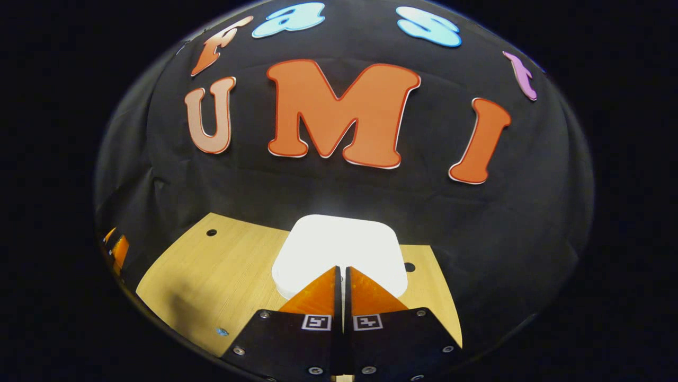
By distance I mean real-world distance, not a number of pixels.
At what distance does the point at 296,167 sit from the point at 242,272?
41.2cm

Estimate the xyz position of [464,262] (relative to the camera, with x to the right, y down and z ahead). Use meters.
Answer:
(0.533, 0.324, 0.526)

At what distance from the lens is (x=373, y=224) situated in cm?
34.3

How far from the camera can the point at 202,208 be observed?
57.5 cm

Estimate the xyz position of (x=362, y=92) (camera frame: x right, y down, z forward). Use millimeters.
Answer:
(47, -247, 297)

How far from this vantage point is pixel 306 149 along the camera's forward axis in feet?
1.321

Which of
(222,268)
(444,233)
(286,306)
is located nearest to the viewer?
(286,306)

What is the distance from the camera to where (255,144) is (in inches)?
16.14

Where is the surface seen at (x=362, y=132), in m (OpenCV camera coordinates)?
(0.050, -0.160, 0.358)

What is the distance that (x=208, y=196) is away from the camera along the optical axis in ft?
1.779

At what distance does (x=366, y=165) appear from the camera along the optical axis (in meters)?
0.416

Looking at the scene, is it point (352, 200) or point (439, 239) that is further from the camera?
point (439, 239)

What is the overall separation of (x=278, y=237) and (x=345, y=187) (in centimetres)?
36.4

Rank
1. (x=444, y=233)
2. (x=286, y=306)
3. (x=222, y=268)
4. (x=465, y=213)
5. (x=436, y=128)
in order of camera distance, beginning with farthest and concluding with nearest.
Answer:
(x=444, y=233) > (x=465, y=213) > (x=222, y=268) > (x=436, y=128) > (x=286, y=306)

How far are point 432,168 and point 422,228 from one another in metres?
0.267

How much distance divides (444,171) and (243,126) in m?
0.568

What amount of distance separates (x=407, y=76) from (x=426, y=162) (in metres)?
0.250

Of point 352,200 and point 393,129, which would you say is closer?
point 393,129

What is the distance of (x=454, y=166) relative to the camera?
38.3 centimetres

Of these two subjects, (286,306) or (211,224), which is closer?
(286,306)

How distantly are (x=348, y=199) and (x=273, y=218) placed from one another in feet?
1.012

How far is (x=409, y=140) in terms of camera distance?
0.357 metres

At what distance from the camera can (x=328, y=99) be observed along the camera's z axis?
1.029ft
